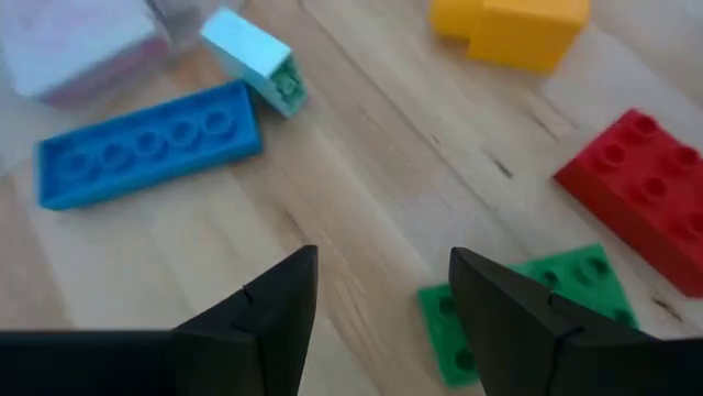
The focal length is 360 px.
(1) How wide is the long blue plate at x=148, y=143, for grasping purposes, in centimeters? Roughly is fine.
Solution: approximately 3 cm
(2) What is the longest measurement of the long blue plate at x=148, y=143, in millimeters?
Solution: approximately 99 mm
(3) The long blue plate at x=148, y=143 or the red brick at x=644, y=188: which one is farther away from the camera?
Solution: the long blue plate
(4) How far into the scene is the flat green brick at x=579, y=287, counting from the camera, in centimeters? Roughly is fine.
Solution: approximately 12 cm
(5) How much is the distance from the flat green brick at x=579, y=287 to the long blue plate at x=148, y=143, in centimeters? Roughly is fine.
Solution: approximately 18 cm
